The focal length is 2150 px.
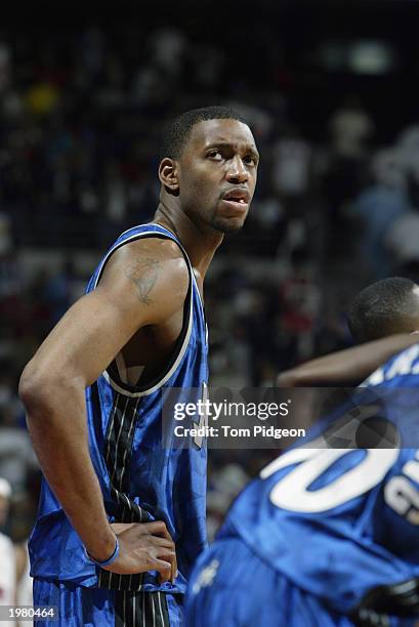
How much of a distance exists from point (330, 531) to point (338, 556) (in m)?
0.06

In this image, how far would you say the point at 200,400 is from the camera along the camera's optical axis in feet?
16.5

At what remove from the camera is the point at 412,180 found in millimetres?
18219

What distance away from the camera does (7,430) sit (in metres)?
10.9

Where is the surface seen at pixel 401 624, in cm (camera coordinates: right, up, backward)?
(35, -56, -391)

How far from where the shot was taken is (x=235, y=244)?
16531mm

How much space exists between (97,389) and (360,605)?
1278 millimetres

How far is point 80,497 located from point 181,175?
1247mm

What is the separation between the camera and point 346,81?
76.6ft

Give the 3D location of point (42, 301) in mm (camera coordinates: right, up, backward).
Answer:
(-1116, 79, -14391)

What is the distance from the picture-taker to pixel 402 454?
155 inches

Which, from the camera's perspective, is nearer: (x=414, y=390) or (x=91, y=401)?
(x=414, y=390)

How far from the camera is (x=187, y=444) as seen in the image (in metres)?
4.97

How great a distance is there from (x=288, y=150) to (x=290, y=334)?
8559 mm

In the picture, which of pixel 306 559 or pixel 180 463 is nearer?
pixel 306 559

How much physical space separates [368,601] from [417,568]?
0.11 metres

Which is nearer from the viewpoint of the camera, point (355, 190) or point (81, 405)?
point (81, 405)

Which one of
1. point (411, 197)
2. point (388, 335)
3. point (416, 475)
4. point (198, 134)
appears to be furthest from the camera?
point (411, 197)

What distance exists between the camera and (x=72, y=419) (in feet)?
14.3

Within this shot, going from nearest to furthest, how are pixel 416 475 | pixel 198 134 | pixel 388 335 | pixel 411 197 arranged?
pixel 416 475
pixel 388 335
pixel 198 134
pixel 411 197

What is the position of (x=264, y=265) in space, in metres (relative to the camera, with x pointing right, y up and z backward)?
(0.41, 0.35, -15.84)

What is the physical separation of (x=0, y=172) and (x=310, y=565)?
13049 mm

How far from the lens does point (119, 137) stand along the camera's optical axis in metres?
18.8
